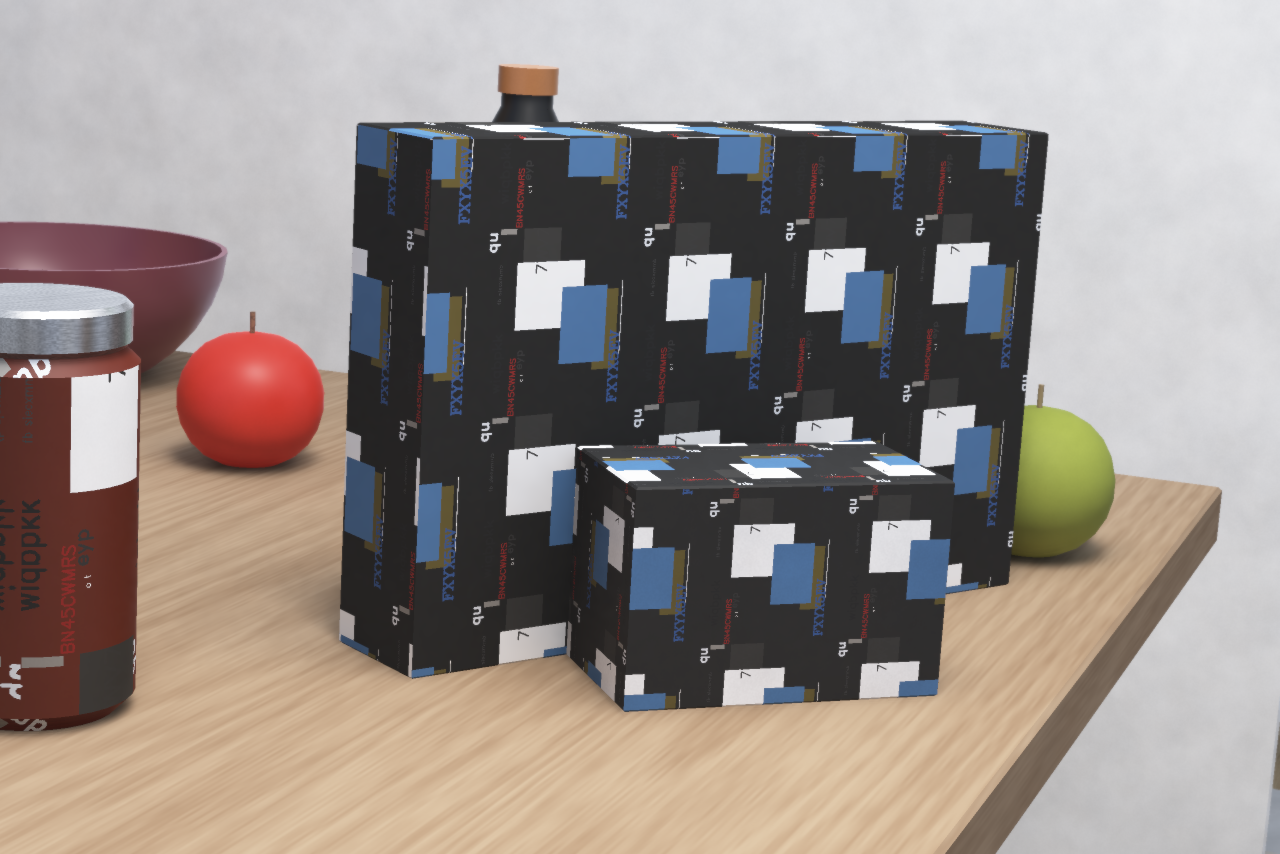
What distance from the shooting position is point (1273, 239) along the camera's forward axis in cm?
155.8

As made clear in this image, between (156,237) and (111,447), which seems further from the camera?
(156,237)

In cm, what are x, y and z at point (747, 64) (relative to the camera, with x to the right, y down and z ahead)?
(7.1, -24.1, 166.2)

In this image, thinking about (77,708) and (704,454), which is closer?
(77,708)

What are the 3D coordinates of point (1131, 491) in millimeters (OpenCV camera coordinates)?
(245, 32, 1245)

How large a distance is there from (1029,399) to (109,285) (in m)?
0.633

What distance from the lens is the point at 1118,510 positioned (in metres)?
1.201

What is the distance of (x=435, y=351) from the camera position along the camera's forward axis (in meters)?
0.855

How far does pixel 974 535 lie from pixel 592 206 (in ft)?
0.813

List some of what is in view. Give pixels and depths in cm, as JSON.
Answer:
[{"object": "box", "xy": [757, 573], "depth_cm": 85.9}]

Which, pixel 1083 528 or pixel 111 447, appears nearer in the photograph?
pixel 111 447

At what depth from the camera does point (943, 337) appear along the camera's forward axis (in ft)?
3.279

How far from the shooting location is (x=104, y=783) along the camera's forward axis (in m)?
0.757

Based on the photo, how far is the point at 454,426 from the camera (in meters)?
0.866

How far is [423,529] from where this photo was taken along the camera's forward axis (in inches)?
34.11

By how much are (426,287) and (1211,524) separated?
54.2 centimetres

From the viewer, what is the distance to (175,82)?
1820 mm

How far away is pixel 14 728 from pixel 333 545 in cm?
26.7
